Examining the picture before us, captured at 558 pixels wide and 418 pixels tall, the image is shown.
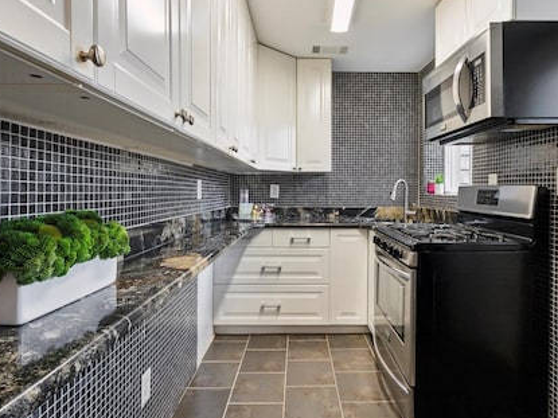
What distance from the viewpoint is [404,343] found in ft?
6.61

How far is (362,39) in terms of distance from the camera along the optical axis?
120 inches

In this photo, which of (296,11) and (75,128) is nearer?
(75,128)

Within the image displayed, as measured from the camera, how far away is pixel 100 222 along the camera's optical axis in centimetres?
106

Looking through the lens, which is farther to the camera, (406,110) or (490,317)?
(406,110)

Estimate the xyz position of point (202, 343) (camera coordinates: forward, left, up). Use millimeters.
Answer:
(2823, 511, -907)

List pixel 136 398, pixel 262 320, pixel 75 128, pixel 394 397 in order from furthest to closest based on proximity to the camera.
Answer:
pixel 262 320, pixel 394 397, pixel 136 398, pixel 75 128

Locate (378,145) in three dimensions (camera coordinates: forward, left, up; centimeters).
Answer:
(384, -98, 62)

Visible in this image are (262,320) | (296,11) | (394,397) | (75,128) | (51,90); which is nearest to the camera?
(51,90)

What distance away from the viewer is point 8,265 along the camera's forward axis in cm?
72

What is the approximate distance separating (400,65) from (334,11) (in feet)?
4.61

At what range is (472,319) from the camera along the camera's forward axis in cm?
189

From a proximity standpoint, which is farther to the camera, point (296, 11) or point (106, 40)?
point (296, 11)

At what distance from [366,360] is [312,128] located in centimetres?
194

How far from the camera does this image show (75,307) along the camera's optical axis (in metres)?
0.86

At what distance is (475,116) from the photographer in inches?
71.9

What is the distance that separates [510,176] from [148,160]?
1.89 metres

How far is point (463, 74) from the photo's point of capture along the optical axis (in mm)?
1877

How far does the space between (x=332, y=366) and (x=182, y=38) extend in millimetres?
2206

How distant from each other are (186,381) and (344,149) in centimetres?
244

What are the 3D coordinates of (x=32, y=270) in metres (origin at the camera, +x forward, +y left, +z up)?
(0.73, 0.42, -0.10)

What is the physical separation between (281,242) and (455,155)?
67.7 inches

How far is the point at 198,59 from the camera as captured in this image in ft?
4.72
